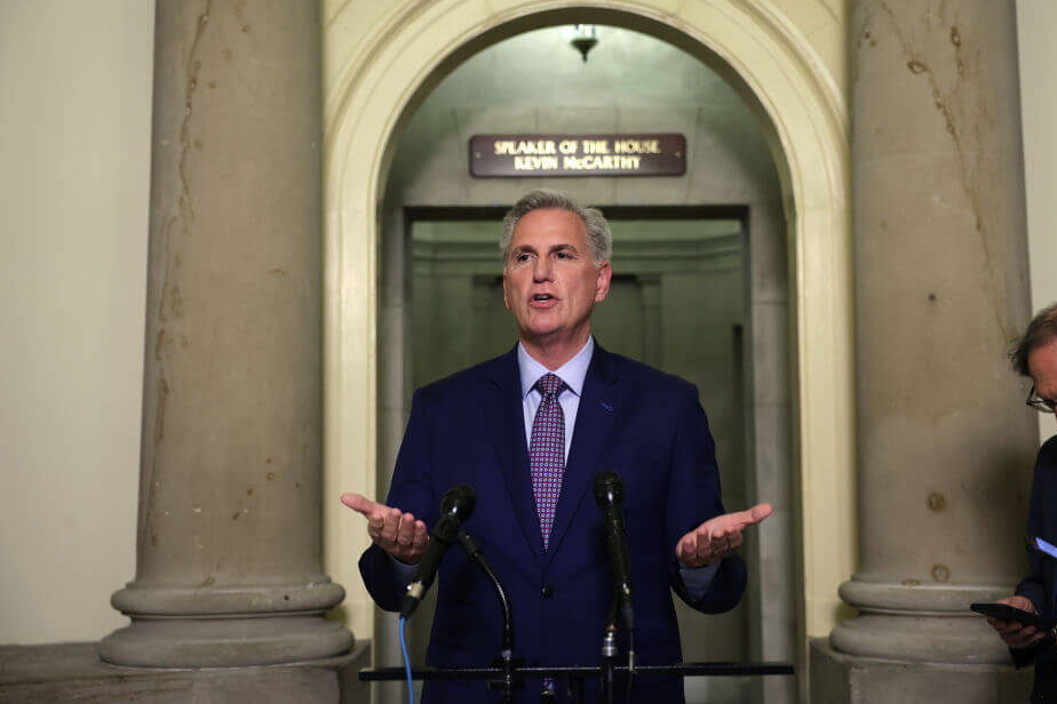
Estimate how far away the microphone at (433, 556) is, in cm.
207.2
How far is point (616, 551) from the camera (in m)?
2.10
